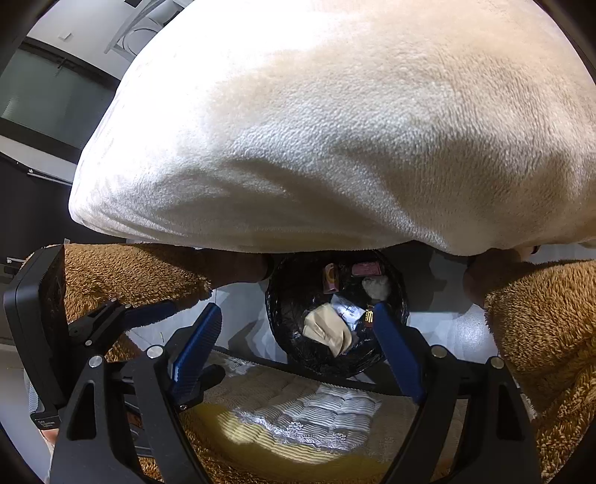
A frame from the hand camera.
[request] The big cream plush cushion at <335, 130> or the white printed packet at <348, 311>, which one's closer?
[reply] the big cream plush cushion
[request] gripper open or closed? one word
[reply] Open
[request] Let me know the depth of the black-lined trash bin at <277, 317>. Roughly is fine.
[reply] 41 centimetres
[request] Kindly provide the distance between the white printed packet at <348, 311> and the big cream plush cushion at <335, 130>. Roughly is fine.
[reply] 43 centimetres
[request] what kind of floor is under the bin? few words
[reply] light, shiny tile-like floor
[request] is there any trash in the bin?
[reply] Yes, there are a few pieces of trash in it.
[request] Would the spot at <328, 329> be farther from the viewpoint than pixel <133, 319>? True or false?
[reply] true
